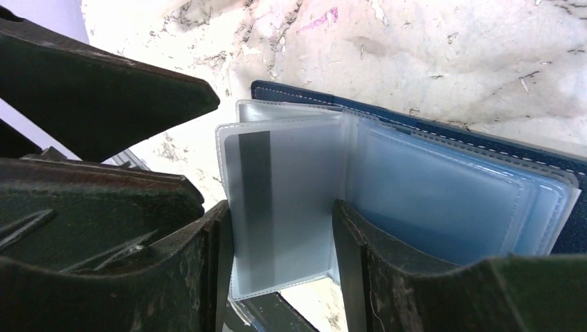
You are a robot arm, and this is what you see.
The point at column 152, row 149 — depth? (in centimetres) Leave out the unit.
39.0
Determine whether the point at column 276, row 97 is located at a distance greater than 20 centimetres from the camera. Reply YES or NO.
NO
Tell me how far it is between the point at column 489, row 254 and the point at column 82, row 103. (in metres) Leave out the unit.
0.159
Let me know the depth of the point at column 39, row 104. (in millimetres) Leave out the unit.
120
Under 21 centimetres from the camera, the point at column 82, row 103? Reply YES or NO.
YES
